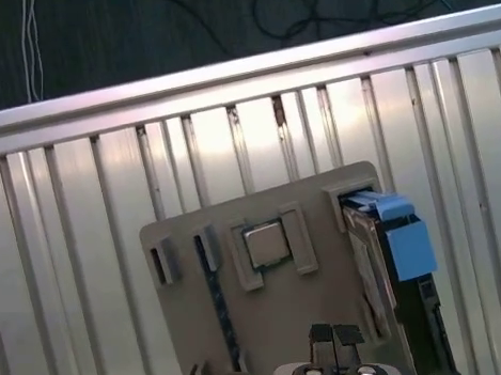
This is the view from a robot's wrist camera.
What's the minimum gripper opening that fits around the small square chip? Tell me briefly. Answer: About 0.032 meters.
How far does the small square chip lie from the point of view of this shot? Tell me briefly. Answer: 0.350 meters or so.
